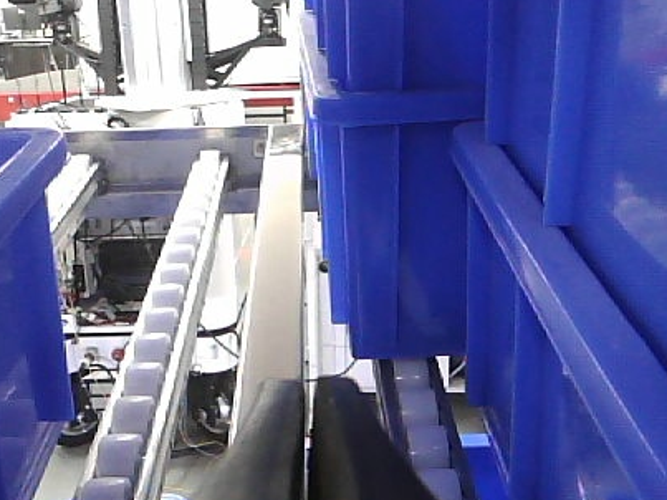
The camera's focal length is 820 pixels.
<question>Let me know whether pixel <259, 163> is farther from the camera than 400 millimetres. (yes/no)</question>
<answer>Yes.</answer>
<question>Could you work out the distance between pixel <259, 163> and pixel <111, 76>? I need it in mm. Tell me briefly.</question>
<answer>About 1355 millimetres, straight-line.</answer>
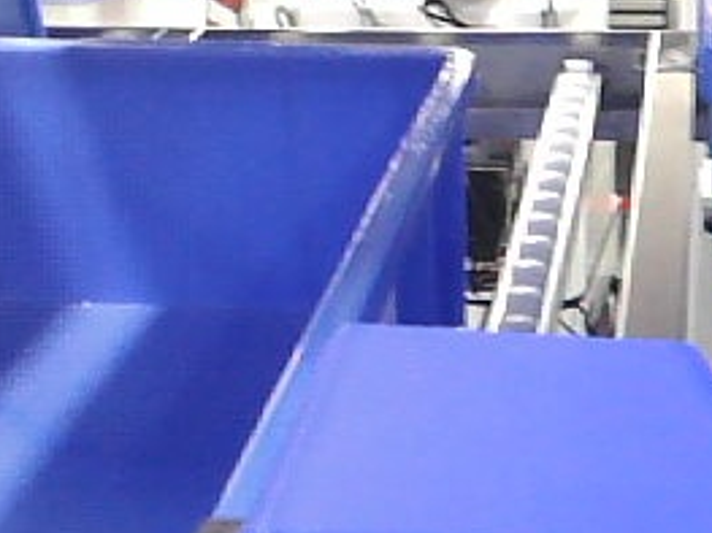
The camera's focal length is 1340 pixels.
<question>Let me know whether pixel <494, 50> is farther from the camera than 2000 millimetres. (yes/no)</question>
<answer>No.</answer>
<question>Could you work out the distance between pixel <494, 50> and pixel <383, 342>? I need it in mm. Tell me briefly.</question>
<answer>About 1076 millimetres, straight-line.</answer>
